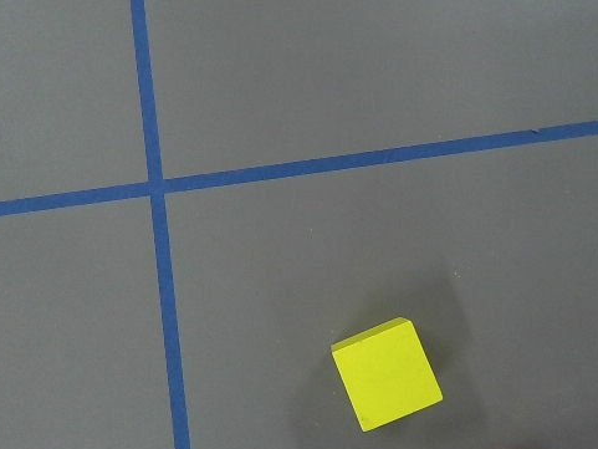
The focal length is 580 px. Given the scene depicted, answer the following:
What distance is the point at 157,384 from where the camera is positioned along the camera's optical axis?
1.273 ft

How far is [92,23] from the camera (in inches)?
16.49

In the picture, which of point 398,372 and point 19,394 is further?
point 19,394

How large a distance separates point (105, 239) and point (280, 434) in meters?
0.177

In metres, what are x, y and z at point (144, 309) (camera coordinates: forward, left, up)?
(0.394, 0.104, -0.057)

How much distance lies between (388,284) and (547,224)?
0.383 feet

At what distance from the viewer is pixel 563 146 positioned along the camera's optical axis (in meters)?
0.394

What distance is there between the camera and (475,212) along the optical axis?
392 millimetres

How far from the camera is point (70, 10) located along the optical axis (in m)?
0.421

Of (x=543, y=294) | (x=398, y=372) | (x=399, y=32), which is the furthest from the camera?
(x=399, y=32)

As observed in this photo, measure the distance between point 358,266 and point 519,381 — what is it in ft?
0.427

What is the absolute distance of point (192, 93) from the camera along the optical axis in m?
0.410

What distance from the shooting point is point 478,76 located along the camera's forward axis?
0.402m

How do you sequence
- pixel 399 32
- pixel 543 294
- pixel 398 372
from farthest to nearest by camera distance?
pixel 399 32
pixel 543 294
pixel 398 372

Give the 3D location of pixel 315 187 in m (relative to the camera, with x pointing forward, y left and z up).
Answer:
(0.399, -0.011, 0.026)

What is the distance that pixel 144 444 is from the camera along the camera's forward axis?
38.4 cm

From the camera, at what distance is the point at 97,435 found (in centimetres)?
38.6

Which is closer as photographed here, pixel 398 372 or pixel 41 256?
pixel 398 372

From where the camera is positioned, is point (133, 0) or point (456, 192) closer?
point (456, 192)

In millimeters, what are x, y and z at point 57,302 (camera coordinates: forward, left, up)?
(397, 163, -53)

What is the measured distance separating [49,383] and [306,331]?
17.4cm

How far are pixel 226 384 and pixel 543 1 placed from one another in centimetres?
34.8

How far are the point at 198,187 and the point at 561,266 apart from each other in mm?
254
